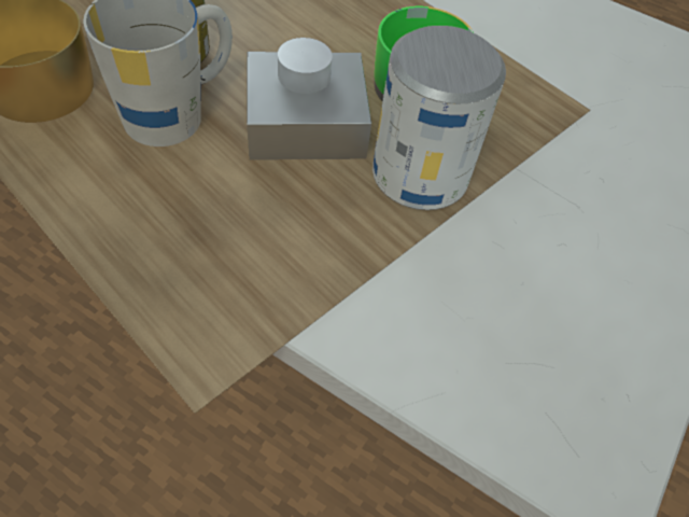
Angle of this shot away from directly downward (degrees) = 35
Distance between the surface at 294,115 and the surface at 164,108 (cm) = 9.3
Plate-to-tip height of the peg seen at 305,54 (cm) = 2.0
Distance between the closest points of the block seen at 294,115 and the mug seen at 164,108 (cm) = 1.3
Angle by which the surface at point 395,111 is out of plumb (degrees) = 0
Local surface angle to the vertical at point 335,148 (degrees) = 0
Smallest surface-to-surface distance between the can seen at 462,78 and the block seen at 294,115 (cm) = 0.7
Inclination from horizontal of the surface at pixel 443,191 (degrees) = 90
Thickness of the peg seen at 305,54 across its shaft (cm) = 4.0
